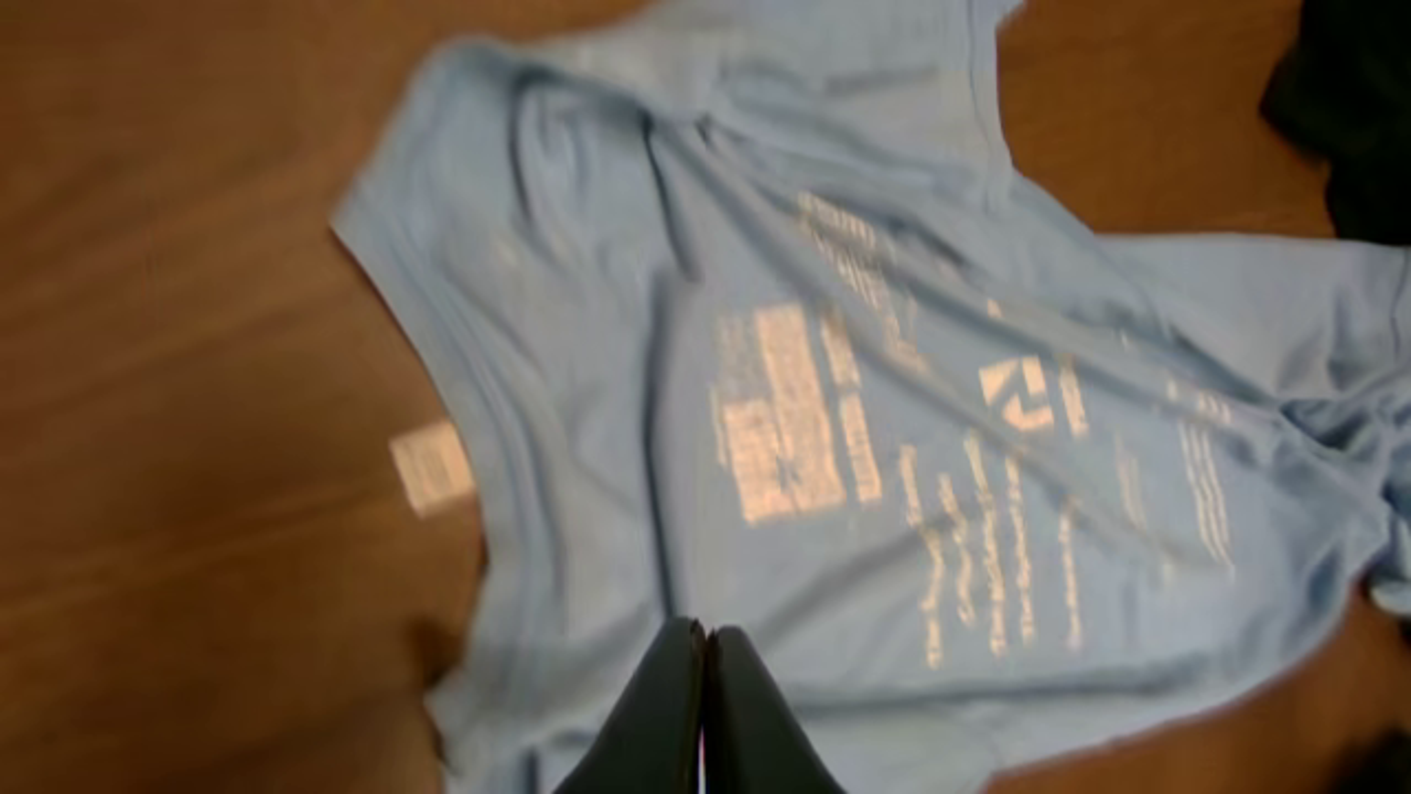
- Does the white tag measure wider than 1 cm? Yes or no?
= Yes.
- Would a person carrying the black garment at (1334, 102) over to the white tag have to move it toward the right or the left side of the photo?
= left
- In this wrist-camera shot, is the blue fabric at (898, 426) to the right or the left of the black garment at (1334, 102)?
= left
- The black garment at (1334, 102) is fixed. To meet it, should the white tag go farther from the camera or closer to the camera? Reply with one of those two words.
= farther
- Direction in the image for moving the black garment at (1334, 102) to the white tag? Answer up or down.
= down
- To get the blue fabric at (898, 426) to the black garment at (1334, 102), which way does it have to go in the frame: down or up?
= up
